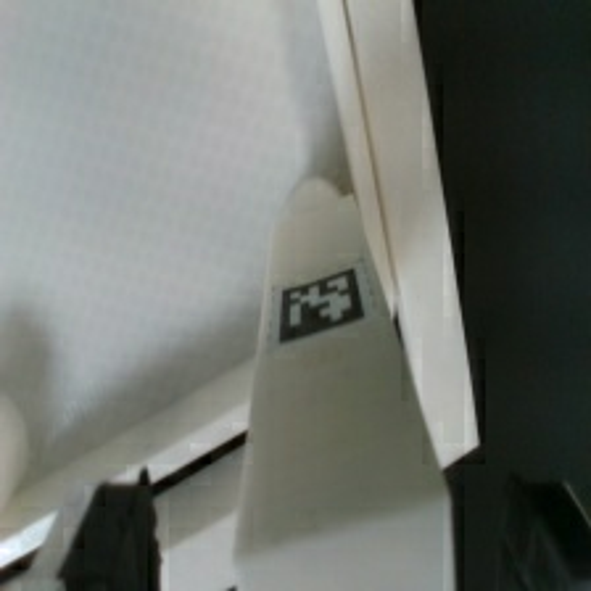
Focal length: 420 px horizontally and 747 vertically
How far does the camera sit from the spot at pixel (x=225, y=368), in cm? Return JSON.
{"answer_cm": 19.7}
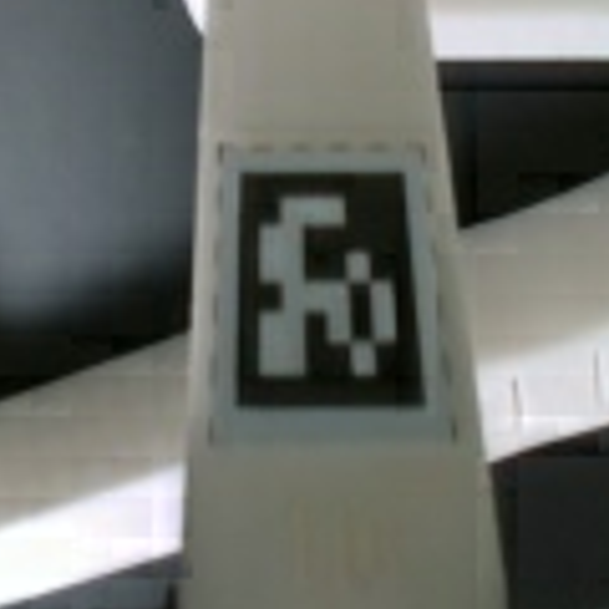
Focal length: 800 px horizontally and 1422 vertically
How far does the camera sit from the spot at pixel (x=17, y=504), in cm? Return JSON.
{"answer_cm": 23.6}
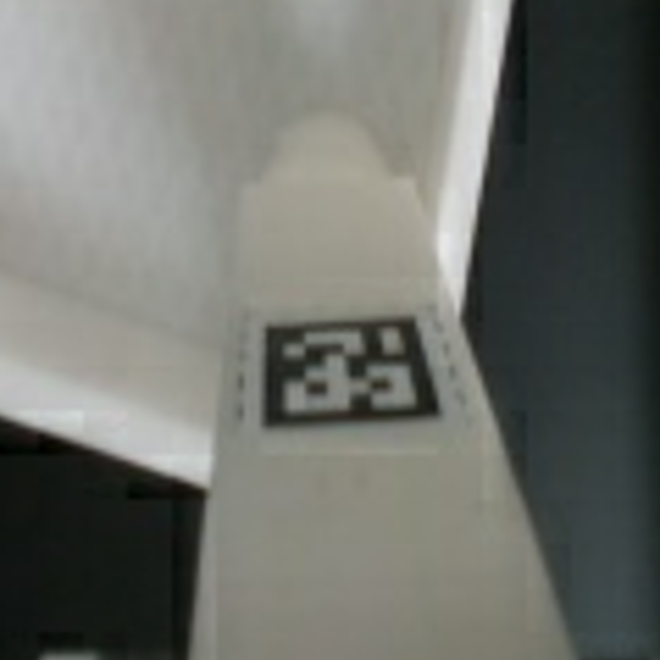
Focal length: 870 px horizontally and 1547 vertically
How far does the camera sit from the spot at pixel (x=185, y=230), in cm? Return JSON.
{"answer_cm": 19.1}
